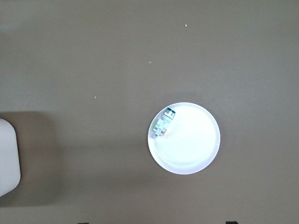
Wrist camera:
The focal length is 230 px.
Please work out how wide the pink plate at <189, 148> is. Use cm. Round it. I'd estimate 18cm.
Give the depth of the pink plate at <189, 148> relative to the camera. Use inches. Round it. The pink plate at <189, 148> sits about 24in away.
